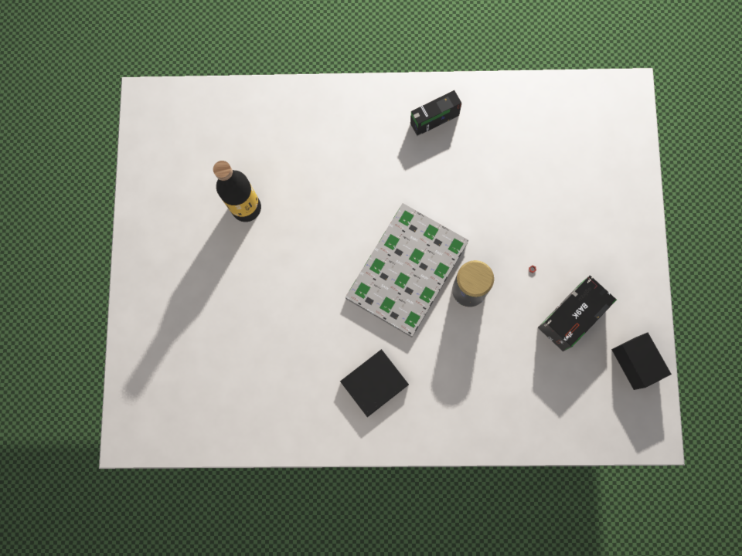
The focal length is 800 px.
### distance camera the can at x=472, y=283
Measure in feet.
4.6 feet

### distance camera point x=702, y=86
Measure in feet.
8.1 feet

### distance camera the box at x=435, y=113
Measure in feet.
5.0 feet

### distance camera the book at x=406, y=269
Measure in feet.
5.0 feet

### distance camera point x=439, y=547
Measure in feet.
7.3 feet

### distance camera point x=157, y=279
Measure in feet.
5.1 feet

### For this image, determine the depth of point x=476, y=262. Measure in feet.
4.7 feet

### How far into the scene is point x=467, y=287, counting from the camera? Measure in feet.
4.6 feet

